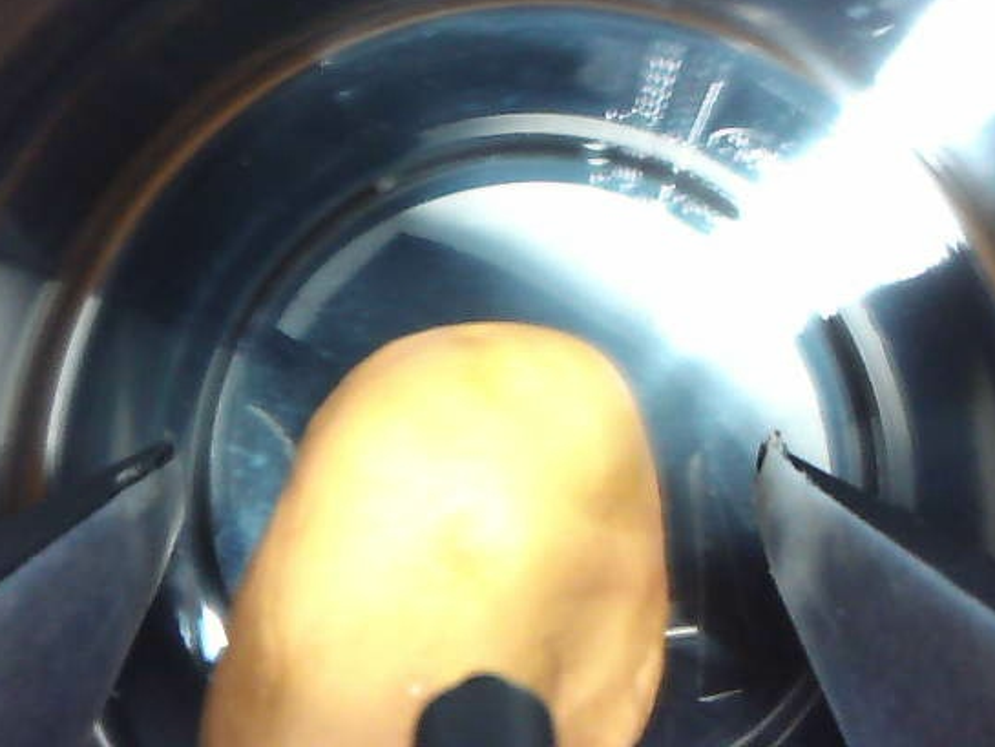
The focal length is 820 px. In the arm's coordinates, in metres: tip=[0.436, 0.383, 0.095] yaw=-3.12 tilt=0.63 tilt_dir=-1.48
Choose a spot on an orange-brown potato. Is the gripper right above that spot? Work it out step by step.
Orange-brown potato: at (457, 547)
Going straight down, the gripper lands at: (470, 465)
Error right in the picture ≈ 0.001 m
Error up in the picture ≈ -0.012 m
Picture right, in the arm's axes = (cos(yaw), sin(yaw)) = (cos(-3.12), sin(-3.12)) = (-1.000, -0.022)
Picture up, in the arm's axes = (-sin(yaw), cos(yaw)) = (0.022, -1.000)
Move = error right * picture right + error up * picture up = 0.001 * (-1.000, -0.022) + (-0.012) * (0.022, -1.000) = (-0.001, 0.012) m
Target = tip + move = (0.436, 0.383) + (-0.001, 0.012) = (0.435, 0.395) m
Distance to move = sqrt((-0.001)^2 + 0.012^2) = 0.012 m
Lined up (within 0.02 m)? 0.012 < 0.02, so yes
